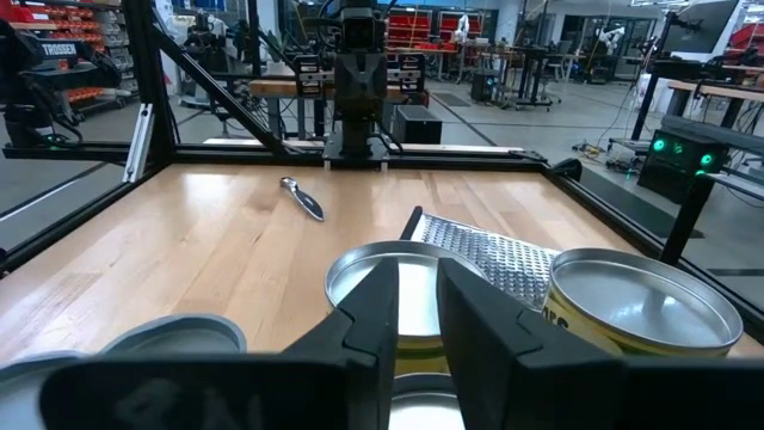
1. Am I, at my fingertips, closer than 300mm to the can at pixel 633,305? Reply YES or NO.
YES.
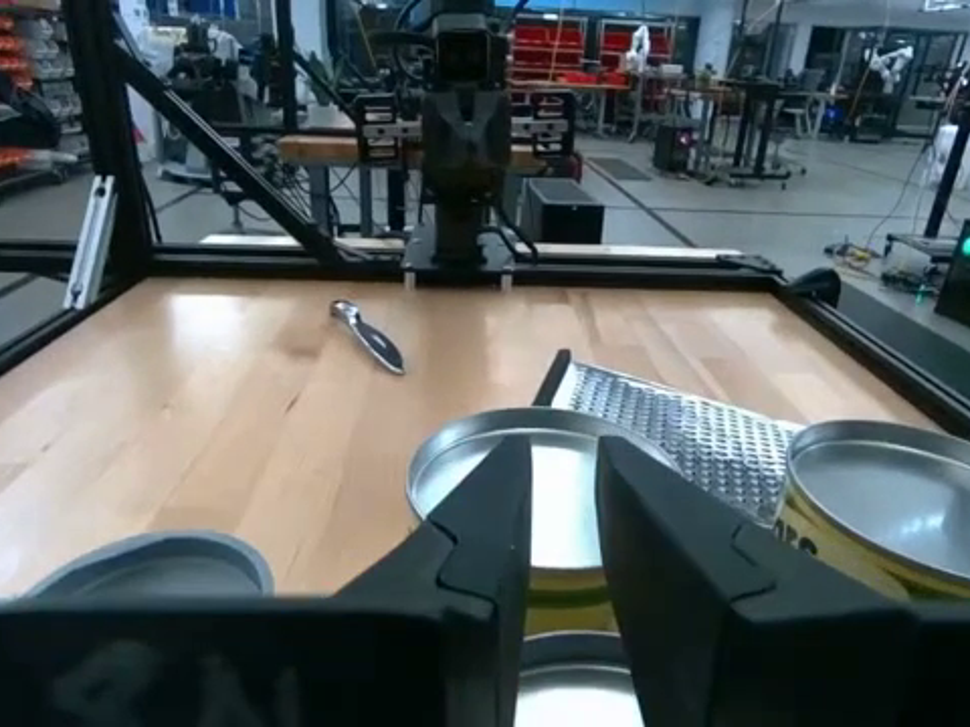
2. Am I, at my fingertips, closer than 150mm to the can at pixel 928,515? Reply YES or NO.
NO.
